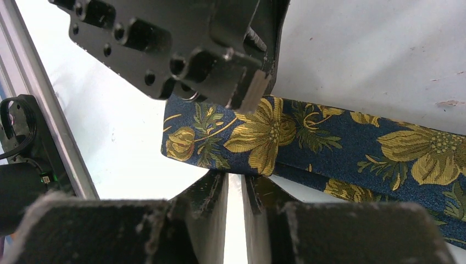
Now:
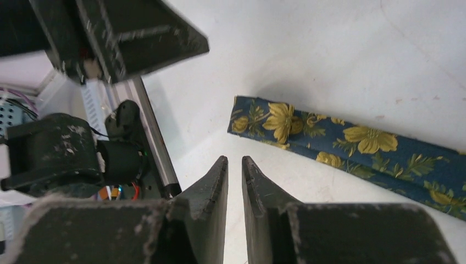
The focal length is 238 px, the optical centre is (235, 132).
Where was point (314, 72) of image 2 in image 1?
[310, 24]
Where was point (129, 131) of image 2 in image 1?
[26, 144]
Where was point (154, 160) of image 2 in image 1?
[71, 185]
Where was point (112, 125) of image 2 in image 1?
[8, 135]
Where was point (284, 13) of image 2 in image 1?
out of view
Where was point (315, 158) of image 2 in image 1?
[322, 189]
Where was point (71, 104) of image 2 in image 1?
out of view
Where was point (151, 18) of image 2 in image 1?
out of view
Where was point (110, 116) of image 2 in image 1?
[3, 121]
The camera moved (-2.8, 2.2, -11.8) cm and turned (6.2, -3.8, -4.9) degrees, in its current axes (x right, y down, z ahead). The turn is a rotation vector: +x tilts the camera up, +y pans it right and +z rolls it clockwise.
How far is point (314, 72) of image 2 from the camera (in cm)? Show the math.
Match in image 1: (310, 24)
Lens distortion: small
Corrected for the turn = (310, 24) rotated by (-6.2, 3.8, 4.9) degrees = (332, 59)
Disparity in x = 332 - 314 = 18 px
Pixels from centre = 332 - 235 = 97 px
Depth = (focal length * move right - pixels from centre * move ahead) / disparity = (238 * (-2.8) - 97 * (-11.8)) / 18 = (-666.4 - (-1144.6)) / 18 = 478.2 / 18 = 26.6 cm
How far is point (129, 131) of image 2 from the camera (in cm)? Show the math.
Match in image 1: (26, 144)
Lens distortion: small
Corrected for the turn = (26, 144) rotated by (-6.2, 3.8, 4.9) degrees = (50, 152)
Disparity in x = 50 - 129 = -79 px
Pixels from centre = 50 - 235 = -185 px
Depth = (focal length * move right - pixels from centre * move ahead) / disparity = (238 * (-2.8) - (-185) * (-11.8)) / (-79) = (-666.4 - 2183) / (-79) = -2849.4 / (-79) = 36.1 cm
